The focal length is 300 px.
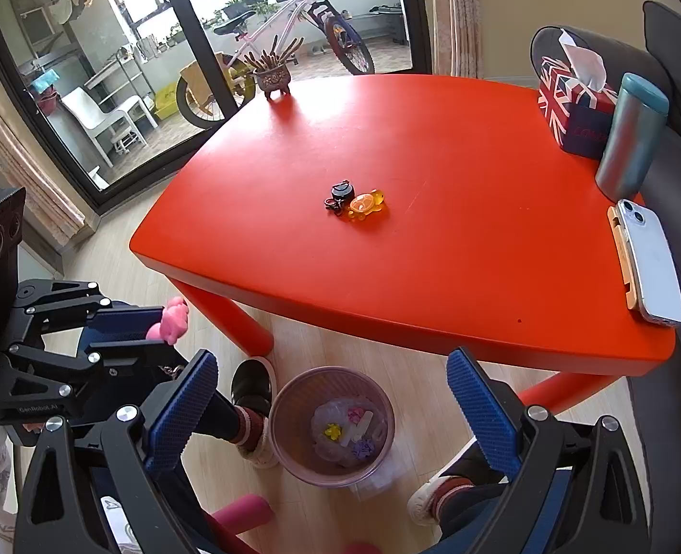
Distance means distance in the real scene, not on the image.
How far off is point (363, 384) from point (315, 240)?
0.322 metres

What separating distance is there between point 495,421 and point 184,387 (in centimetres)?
9.9

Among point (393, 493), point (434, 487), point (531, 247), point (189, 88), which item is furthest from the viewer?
point (189, 88)

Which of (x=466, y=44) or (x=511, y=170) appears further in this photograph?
(x=466, y=44)

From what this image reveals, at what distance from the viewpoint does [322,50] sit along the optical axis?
2205 millimetres

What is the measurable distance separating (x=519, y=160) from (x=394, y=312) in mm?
261

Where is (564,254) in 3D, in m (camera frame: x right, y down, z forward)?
(0.215, -0.020, 0.224)

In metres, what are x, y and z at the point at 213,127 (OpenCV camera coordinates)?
(-0.699, -0.829, 1.376)

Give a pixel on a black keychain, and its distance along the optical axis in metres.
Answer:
[341,196], 0.307 metres

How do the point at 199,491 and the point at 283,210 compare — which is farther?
the point at 199,491

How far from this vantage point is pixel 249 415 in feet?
1.796

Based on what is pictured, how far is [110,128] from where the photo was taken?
185.6cm

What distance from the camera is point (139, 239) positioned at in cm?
37.8

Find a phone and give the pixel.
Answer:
(649, 263)

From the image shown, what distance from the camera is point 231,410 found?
0.490 m

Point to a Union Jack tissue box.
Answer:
(572, 104)

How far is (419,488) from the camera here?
492mm

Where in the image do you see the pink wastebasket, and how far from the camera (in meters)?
(332,429), 0.579 meters

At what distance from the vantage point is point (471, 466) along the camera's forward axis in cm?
45.3

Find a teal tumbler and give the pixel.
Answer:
(630, 153)

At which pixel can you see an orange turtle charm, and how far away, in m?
(366, 204), 0.293 m

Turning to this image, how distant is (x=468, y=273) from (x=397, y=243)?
2.83 inches

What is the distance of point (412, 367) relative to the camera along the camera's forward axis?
2.166 feet
